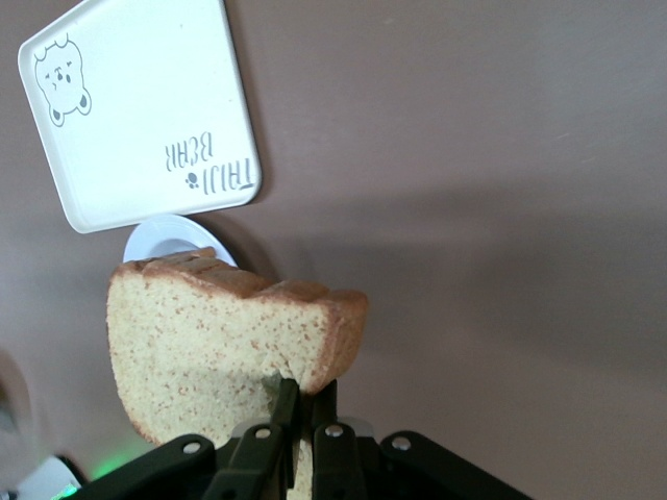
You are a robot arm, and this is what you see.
### i need the depth for the plate at x=157, y=238
Answer in mm. Just the number.
484

### How far does the camera sit from the slice at x=210, y=333 in mm? Just the number.
160

### What's the z-distance of the surface at x=647, y=211 from the camera in mm? Just the number.
276

### From the surface at x=170, y=402, how far is the plate at x=157, y=238 in mm? Just the number.
348

### Tell me the distance from the viewpoint to the surface at x=165, y=78. Answer in mm. Just the number.
451

### I'd like the distance from the camera to the surface at x=330, y=472. Answer in mm. Just the number.
92

### Depth ordering question: the surface at x=201, y=244 in front of the surface at x=552, y=459 relative to the camera? (Y/N)
N.

